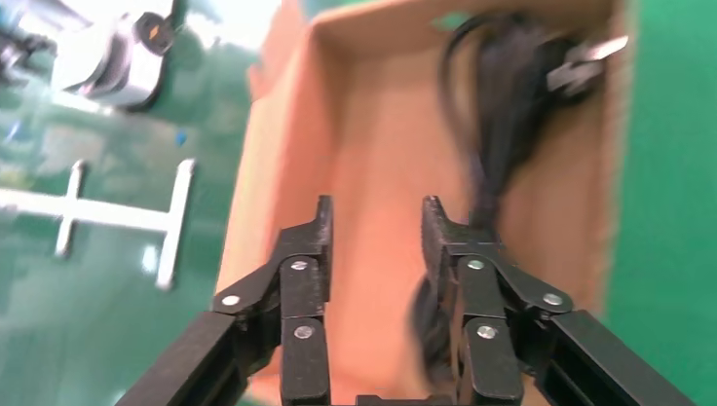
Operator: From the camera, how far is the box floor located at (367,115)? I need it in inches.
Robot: Maybe 12.7 in.
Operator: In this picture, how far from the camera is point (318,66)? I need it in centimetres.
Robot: Roughly 31.2 cm from the viewpoint.
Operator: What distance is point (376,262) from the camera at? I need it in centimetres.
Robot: Roughly 29.4 cm.
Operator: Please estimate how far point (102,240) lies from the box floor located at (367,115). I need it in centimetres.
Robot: Roughly 143.4 cm.
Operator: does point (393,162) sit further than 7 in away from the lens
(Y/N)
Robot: Y
